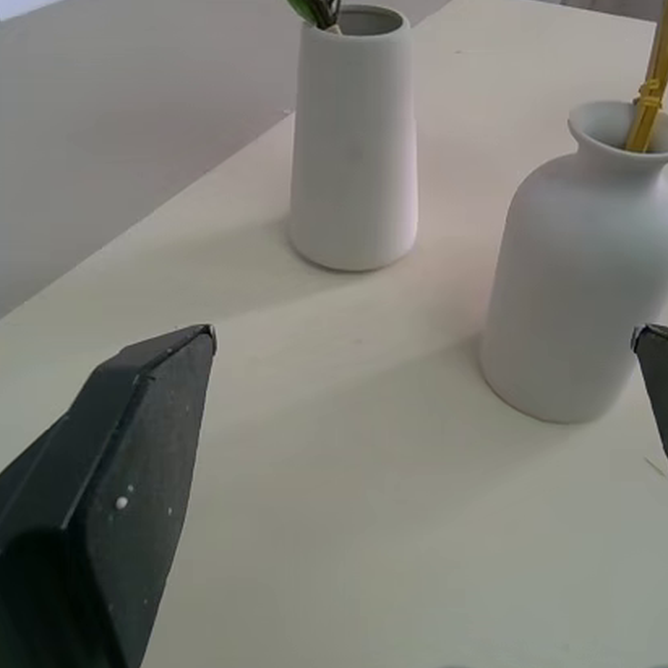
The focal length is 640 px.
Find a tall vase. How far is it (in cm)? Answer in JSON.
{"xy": [354, 138], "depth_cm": 33.6}
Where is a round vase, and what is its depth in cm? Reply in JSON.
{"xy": [587, 284], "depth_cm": 26.0}
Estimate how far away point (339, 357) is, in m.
0.340
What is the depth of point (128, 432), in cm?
6.8
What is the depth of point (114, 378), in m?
0.075
